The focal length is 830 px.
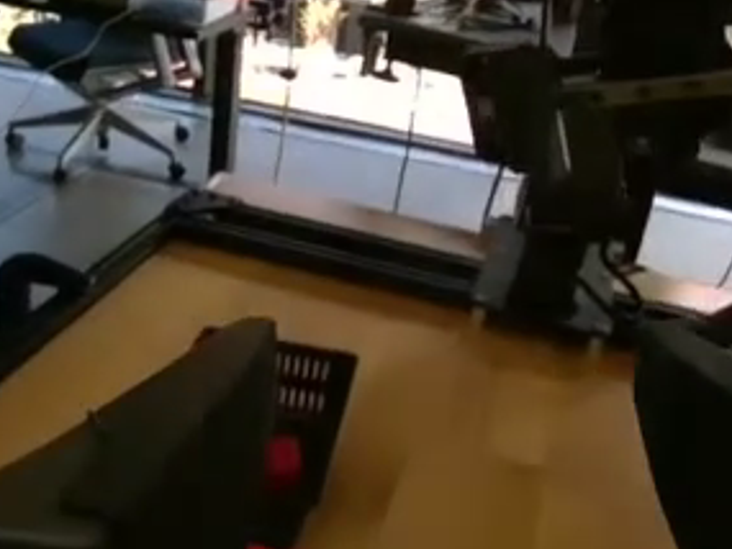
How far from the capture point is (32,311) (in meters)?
0.68

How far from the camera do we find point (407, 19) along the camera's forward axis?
4.027 ft

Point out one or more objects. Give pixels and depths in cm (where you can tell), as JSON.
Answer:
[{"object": "black basket", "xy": [306, 396], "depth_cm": 61.5}, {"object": "red block", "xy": [286, 460]}]

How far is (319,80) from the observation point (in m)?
3.53

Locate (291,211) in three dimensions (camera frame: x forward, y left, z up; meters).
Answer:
(0.888, 0.080, 0.068)

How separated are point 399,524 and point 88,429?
0.49 metres

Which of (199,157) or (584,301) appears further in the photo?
(199,157)

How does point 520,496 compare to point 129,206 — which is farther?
point 129,206

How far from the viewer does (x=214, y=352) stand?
0.308 feet

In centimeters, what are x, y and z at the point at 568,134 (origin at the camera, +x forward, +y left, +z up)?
(38.2, -9.4, 6.5)

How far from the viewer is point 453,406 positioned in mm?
654

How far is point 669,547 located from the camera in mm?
547

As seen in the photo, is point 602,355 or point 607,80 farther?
point 602,355

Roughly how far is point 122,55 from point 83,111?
1.222 ft

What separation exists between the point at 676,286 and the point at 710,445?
31.39 inches

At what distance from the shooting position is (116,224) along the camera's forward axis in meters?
2.85

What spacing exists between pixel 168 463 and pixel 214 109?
257.8 cm

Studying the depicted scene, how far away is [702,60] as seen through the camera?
0.37 meters
